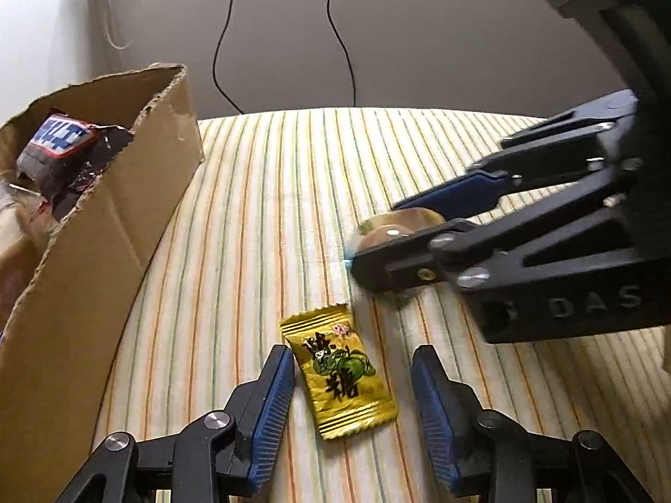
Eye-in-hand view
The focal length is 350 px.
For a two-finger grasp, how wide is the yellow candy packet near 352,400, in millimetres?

around 23 mm

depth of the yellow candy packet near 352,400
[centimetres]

around 10.9 cm

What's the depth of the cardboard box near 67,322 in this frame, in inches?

around 3.2 in

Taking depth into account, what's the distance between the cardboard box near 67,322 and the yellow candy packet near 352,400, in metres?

around 0.098 m

